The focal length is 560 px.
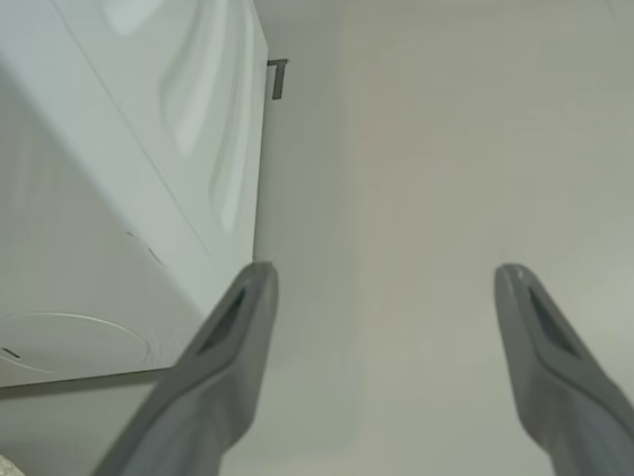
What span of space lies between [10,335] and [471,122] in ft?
1.502

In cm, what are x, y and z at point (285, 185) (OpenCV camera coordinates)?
(-3.1, -5.3, 57.3)

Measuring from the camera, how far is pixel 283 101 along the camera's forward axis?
25.81 inches

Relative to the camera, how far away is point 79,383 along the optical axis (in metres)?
0.480

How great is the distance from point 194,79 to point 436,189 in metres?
0.248

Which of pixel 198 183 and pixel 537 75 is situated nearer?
pixel 198 183

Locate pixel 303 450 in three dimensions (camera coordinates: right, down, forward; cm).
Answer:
(-0.9, 15.5, 41.0)

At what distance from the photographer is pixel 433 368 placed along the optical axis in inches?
16.82

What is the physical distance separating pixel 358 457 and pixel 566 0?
24.16 inches

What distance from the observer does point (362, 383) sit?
43.1 cm

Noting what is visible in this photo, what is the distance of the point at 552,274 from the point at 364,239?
0.549 feet

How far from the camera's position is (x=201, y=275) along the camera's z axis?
0.385 m

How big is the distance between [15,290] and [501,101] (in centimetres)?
49.0

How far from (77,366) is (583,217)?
1.437ft

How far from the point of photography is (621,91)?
570 mm

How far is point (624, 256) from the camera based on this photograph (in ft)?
1.483

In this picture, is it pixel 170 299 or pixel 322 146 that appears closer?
pixel 170 299

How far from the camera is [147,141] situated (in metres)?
0.324

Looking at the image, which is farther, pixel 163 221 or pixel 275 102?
pixel 275 102

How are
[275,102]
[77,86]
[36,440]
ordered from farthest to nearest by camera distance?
[275,102]
[36,440]
[77,86]

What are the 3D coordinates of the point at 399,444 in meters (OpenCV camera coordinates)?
(0.060, 0.149, 0.399)

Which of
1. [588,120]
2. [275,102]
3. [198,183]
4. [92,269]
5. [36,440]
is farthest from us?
[275,102]

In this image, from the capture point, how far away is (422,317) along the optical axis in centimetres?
45.6
